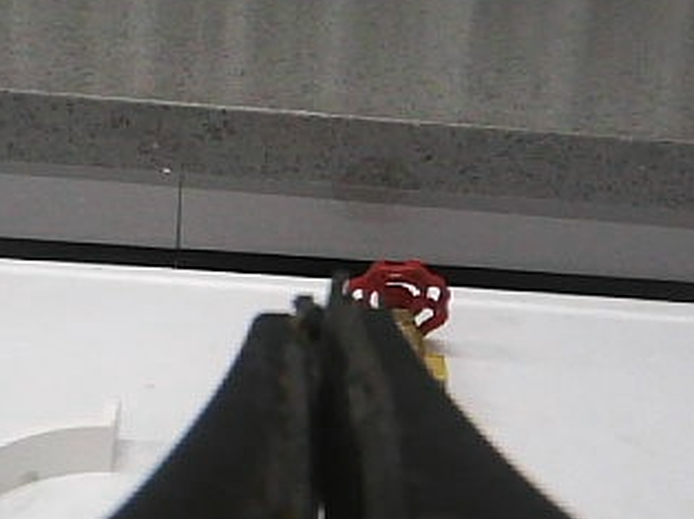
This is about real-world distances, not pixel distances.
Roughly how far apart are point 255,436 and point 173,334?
1.490 ft

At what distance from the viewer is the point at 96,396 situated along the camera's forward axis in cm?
49.0

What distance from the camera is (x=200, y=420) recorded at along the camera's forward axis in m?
0.10

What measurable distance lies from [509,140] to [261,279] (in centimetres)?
15.5

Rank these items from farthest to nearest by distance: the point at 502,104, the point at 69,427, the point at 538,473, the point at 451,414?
the point at 502,104, the point at 538,473, the point at 69,427, the point at 451,414

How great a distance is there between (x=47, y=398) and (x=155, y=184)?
14.4 centimetres

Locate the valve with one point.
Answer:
(403, 301)

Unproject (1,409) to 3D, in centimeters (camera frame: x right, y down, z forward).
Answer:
(-14.9, 6.4, 47.4)

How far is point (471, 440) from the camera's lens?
0.09 m

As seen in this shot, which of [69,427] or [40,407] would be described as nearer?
[69,427]

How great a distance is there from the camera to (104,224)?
596mm

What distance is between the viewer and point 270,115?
1.841ft

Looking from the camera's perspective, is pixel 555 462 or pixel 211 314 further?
pixel 211 314

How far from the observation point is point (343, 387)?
0.11 meters

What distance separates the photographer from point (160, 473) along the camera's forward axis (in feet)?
0.29

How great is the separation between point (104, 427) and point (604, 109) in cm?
34.0

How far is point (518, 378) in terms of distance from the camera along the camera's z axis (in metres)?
0.54

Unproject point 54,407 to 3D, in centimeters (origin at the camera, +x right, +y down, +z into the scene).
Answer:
(-12.8, 6.4, 48.1)
